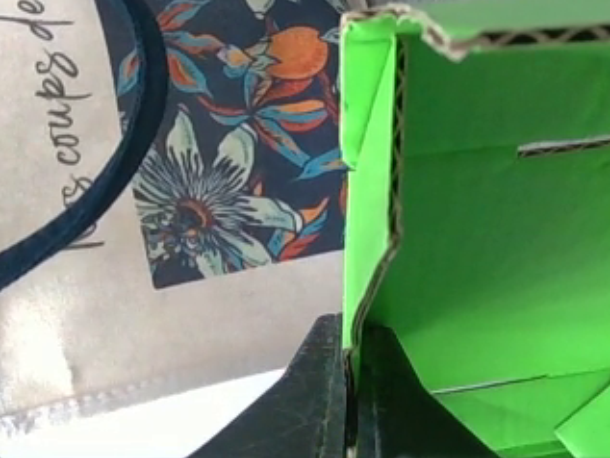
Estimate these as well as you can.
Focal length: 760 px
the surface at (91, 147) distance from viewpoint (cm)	34.4
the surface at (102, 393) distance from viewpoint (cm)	36.4
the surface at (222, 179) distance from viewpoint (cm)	37.2
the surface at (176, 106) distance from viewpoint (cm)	35.8
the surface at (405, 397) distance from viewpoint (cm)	10.1
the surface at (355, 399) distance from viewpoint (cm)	10.4
